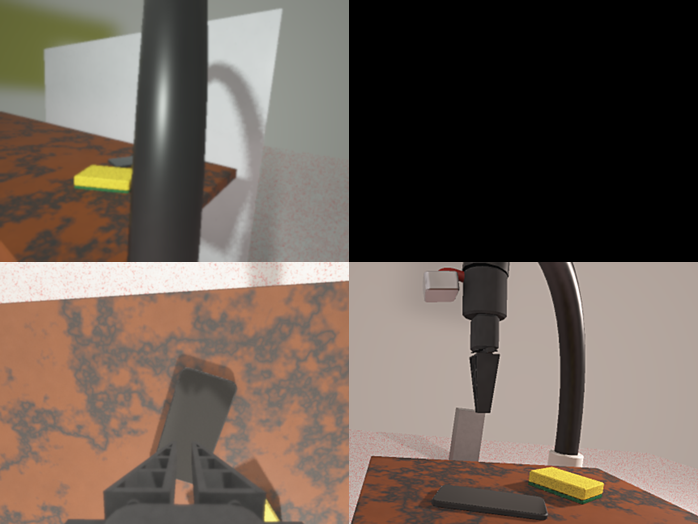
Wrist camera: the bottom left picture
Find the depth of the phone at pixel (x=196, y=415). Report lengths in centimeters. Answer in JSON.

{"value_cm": 27}

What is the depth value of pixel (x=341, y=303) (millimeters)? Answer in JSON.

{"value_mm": 236}

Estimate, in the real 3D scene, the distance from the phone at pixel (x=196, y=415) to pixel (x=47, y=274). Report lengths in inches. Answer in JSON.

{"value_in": 40}

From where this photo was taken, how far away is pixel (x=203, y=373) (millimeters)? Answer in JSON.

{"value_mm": 260}

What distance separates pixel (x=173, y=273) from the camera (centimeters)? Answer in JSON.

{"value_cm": 87}

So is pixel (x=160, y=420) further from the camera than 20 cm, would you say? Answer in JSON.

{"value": true}

